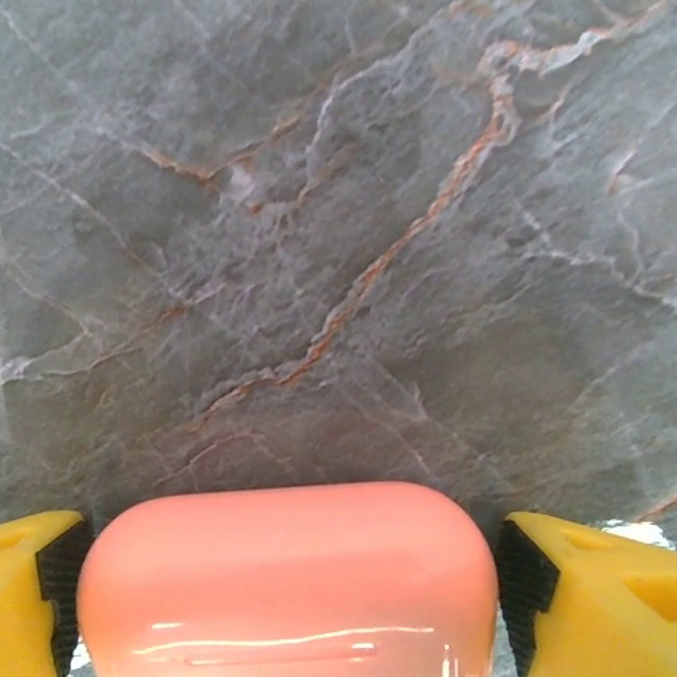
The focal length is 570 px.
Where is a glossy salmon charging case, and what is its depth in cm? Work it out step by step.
Location: (345, 579)
Opposite edges: (80, 579), (495, 579)
Size in the image = 495 - 80 = 415 px
Physical size ≈ 5.8 cm
Distance = focal length * physical size / size in the image = 570 * 5.8 / 415 = 8.0 cm
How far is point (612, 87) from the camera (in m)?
0.067
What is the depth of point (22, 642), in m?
0.072
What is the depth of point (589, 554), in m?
0.074
